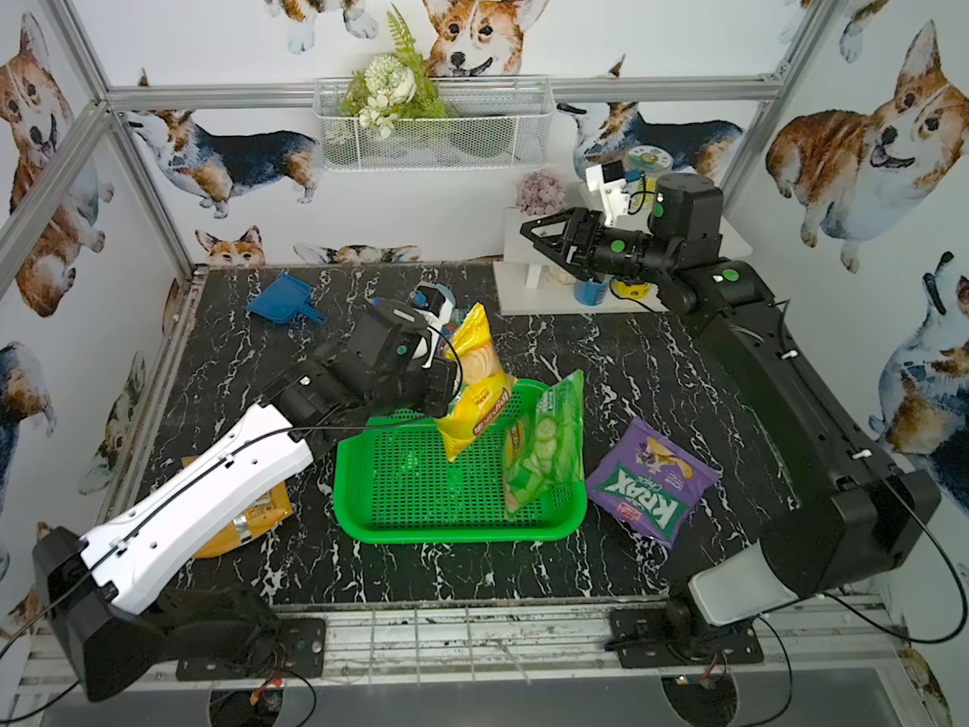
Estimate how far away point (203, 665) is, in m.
0.74
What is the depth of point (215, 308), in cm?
117.3
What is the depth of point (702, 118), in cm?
102.1
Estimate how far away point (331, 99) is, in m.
0.93
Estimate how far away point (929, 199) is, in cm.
71.5
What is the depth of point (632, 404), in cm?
100.3
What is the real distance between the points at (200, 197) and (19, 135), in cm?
39.0
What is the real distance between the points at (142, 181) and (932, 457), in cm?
135.2
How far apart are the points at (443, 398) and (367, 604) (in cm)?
39.6
